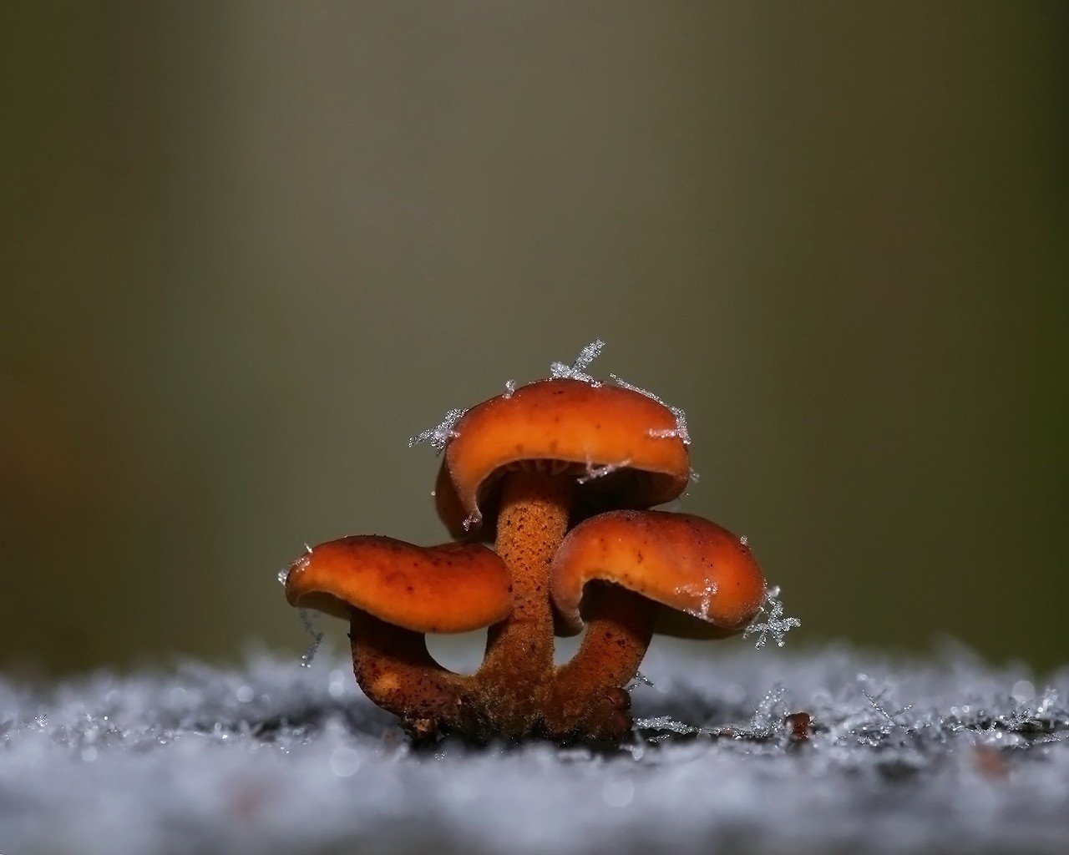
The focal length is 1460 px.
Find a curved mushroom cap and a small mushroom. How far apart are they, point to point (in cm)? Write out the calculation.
Curved mushroom cap: at (561, 447), depth ≈ 10.1 cm
Small mushroom: at (538, 503), depth ≈ 11.2 cm
Offset across the image ≈ 0.5 cm
Depth offset = 11.2 − 10.1 = 1.1 cm
Distance = √(offset across the image² + depth offset²) = √(0.5² + 1.1²) = 1.2 cm
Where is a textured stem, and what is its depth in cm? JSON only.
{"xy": [529, 594], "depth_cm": 11.1}
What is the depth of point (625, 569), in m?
0.102
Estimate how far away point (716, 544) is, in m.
0.105
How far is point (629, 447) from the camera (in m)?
0.101
